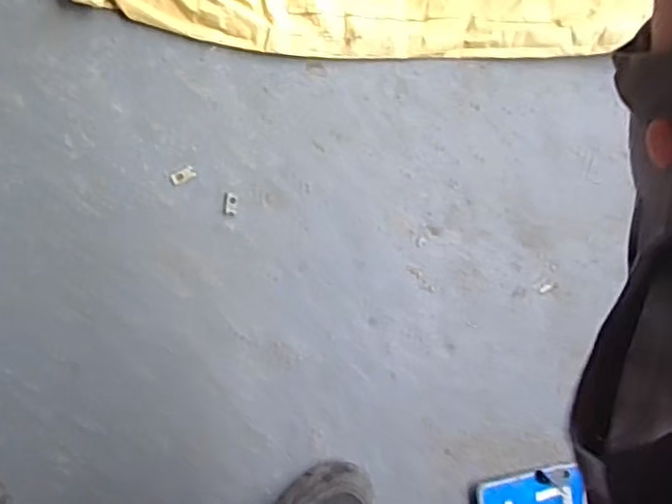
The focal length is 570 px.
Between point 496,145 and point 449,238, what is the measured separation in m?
0.12

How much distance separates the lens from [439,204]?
2.148 feet

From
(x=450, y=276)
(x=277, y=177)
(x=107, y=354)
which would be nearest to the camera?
(x=107, y=354)

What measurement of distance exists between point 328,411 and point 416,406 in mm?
104

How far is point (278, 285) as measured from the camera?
0.60m

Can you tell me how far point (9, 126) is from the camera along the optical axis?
0.52 metres

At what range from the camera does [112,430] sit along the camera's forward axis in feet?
1.79

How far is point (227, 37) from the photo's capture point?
582 millimetres

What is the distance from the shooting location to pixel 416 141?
64.9 cm

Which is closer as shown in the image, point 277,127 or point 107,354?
point 107,354

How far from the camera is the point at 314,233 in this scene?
0.61 meters

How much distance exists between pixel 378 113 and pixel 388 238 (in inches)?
5.41

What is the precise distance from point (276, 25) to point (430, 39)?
6.80 inches

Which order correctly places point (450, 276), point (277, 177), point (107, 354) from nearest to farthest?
point (107, 354) < point (277, 177) < point (450, 276)

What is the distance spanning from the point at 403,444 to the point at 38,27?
578mm

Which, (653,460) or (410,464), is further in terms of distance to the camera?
(410,464)

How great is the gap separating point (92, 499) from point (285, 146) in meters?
0.41

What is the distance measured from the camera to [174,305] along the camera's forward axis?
0.56 m

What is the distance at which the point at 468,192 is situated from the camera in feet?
2.17

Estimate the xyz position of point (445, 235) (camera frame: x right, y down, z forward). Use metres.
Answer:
(0.120, -0.018, 0.658)

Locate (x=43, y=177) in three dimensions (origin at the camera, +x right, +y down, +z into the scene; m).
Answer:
(-0.288, -0.074, 0.530)

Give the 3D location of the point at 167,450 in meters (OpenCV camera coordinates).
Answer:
(-0.171, 0.201, 0.556)

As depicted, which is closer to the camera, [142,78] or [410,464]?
[142,78]
